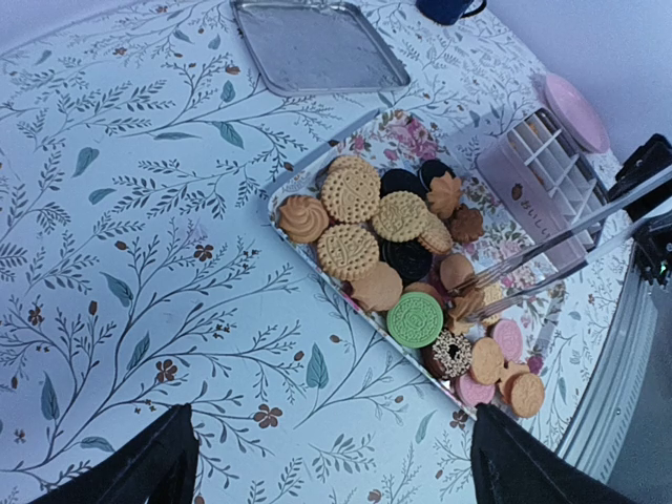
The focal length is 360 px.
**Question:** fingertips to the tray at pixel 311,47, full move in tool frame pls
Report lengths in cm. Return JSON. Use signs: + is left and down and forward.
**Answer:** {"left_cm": 2.7, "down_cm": -13.7, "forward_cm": 38.3}

